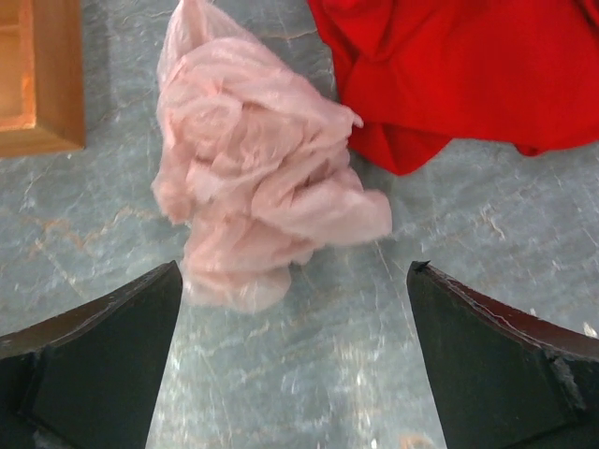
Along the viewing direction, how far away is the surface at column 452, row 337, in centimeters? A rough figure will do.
11 cm
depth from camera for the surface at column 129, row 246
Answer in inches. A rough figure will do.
10 in
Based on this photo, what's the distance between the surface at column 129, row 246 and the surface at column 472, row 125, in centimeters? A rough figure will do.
22 cm
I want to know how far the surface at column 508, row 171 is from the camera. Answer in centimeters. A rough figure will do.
25 cm
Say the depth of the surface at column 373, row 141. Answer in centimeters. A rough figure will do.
22 cm
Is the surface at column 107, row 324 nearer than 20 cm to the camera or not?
yes
